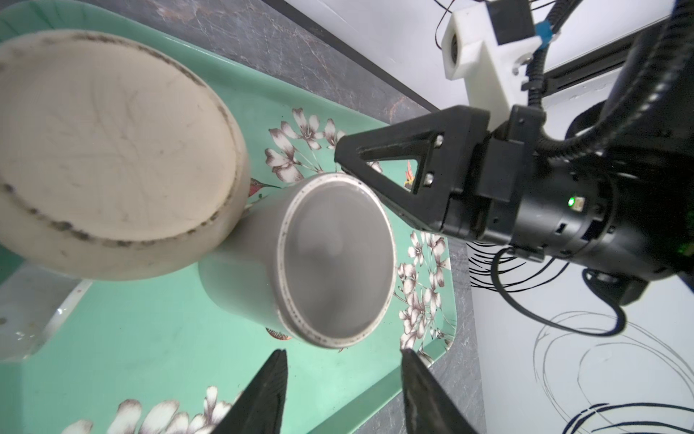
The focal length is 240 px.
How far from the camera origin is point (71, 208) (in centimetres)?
7.1

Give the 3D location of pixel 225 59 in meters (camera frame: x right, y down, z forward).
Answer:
(-0.092, -0.117, 0.188)

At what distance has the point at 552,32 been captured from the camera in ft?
0.518

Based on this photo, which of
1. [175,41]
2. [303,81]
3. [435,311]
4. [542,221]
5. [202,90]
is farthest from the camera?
[435,311]

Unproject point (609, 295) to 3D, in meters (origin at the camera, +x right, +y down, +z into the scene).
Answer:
(0.170, 0.045, 0.155)

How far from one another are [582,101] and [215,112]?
596mm

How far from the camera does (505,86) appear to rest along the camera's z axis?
14.5 centimetres

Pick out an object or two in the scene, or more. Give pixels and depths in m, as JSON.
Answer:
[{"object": "green flowered tray", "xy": [150, 339], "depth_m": 0.150}, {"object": "speckled cream mug", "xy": [113, 143], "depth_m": 0.079}]

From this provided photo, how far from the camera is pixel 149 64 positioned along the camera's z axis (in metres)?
0.088

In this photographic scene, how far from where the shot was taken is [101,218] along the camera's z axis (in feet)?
0.246

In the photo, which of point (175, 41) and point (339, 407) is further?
point (339, 407)

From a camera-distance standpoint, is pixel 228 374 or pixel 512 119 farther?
pixel 228 374

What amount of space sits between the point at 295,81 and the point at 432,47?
245 mm

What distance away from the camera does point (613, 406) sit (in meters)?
0.390

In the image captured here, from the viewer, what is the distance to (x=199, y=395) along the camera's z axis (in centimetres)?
16.4

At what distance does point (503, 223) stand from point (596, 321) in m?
0.480

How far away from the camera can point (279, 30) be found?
0.818 ft

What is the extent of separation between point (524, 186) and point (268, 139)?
0.195 metres
